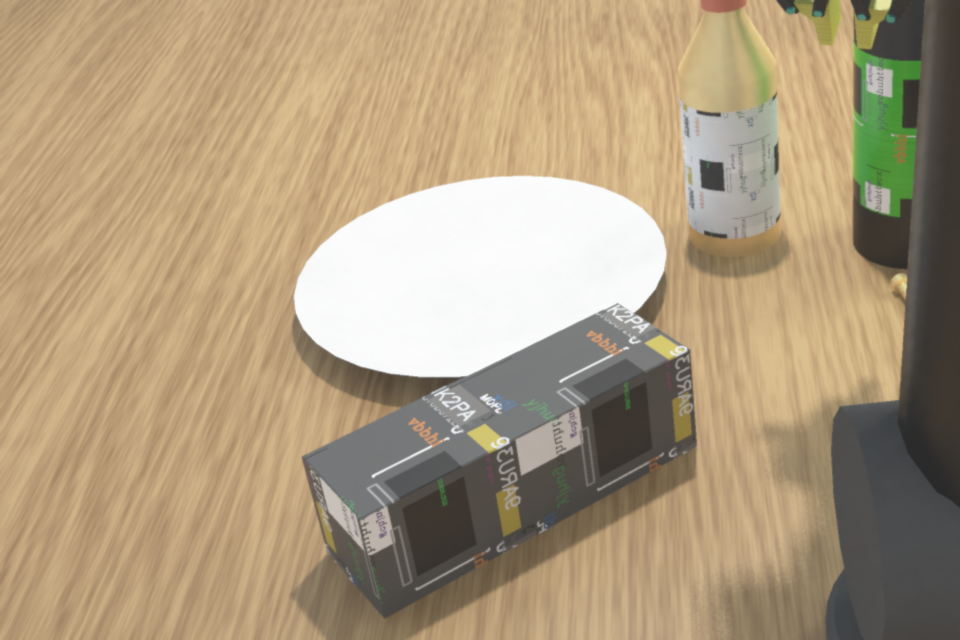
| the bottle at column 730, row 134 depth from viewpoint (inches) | 37 |
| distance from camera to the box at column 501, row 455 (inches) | 29 |
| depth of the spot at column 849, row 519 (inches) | 25 |
